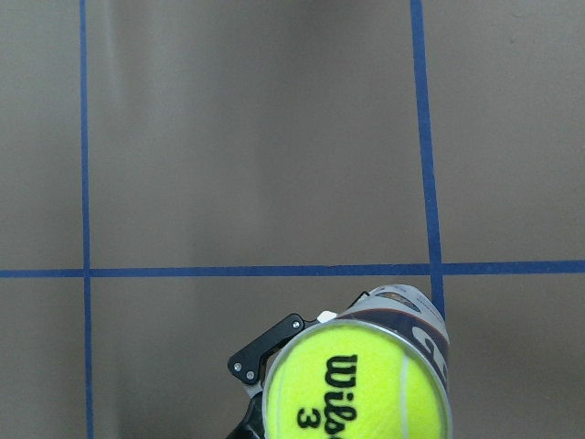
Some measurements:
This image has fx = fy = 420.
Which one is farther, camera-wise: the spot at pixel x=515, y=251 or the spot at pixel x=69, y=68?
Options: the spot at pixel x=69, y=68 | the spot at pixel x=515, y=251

the spot at pixel x=69, y=68

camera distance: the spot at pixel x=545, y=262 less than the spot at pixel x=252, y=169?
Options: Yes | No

Yes

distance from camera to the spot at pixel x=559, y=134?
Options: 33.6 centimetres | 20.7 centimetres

33.6 centimetres

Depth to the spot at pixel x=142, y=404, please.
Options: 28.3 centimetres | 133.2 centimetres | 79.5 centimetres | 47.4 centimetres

47.4 centimetres

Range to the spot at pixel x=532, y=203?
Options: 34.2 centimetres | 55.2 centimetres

34.2 centimetres

